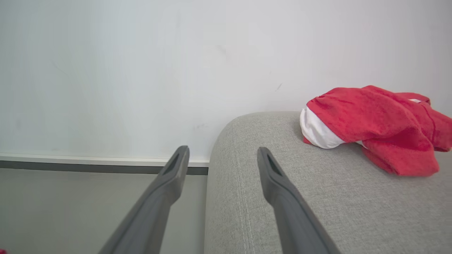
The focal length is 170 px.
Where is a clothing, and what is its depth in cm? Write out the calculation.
Pixel: (371, 115)
Opposite edges: (369, 159), (385, 89)
Size in the image = sqrt((385 - 369)^2 + (159 - 89)^2) = 72 px
True size: about 9.0 cm
Distance = focal length * true size / size in the image = 170 * 9.0 / 72 = 21.2 cm
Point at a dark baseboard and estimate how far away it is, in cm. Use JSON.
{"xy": [148, 169], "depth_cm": 62.7}
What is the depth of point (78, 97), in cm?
46.7
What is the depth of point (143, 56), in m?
0.419
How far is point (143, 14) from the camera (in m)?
0.370
